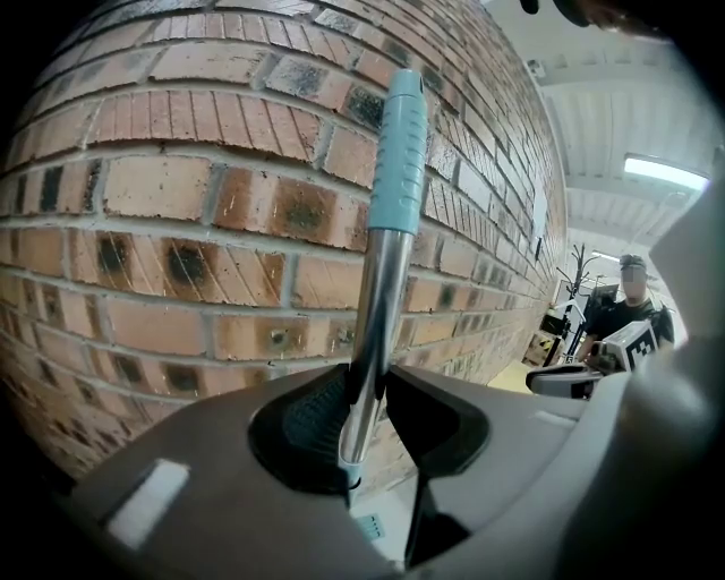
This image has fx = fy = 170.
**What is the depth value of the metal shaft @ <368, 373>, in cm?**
about 8.5 cm

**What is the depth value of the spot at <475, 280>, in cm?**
about 29.5 cm

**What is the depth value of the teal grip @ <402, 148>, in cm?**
about 6.6 cm

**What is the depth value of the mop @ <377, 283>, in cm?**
about 7.8 cm

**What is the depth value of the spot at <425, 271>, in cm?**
about 21.8 cm

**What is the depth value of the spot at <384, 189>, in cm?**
about 7.1 cm

